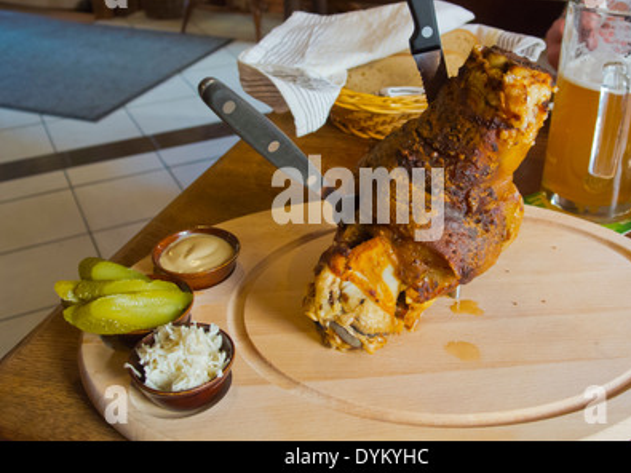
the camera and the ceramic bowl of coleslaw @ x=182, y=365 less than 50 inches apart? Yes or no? yes
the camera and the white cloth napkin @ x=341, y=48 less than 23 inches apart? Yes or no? no
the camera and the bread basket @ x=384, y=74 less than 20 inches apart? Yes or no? no
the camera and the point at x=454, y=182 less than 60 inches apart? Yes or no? yes
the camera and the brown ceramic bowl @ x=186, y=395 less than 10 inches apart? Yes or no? no
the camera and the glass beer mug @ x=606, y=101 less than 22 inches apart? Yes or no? no
